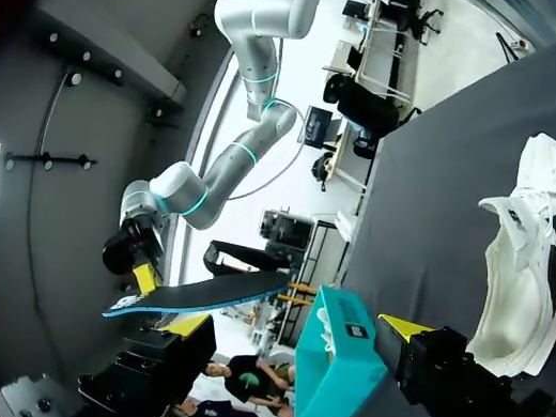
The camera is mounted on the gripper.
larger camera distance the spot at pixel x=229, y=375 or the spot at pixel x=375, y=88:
the spot at pixel x=375, y=88
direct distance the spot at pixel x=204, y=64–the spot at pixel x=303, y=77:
152 centimetres
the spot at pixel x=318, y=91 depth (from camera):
307 centimetres
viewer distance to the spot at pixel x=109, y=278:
250 centimetres
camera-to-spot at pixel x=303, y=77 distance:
308 centimetres
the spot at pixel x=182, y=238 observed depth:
311 centimetres
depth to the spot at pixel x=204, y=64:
280 centimetres
